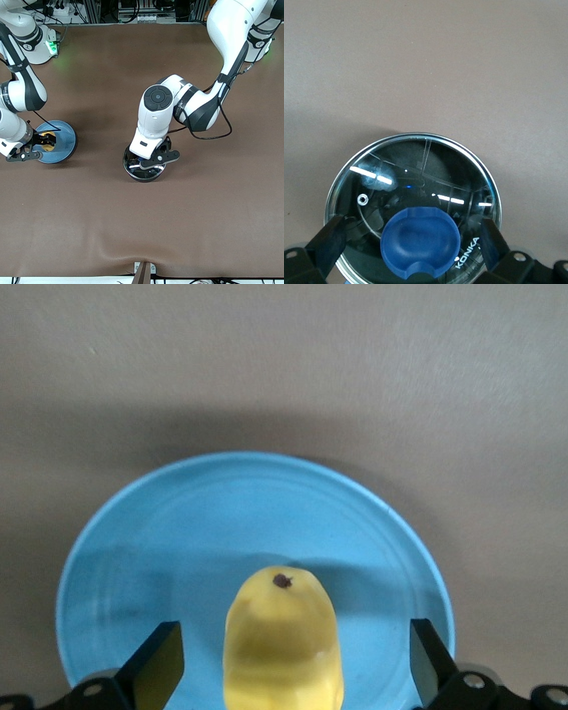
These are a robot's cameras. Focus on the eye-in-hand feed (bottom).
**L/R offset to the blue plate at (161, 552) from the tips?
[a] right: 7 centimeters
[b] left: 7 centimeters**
[b] left: 7 centimeters

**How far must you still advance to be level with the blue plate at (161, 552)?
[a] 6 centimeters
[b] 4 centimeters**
[b] 4 centimeters

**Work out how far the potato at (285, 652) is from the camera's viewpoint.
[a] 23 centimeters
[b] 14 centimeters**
[b] 14 centimeters

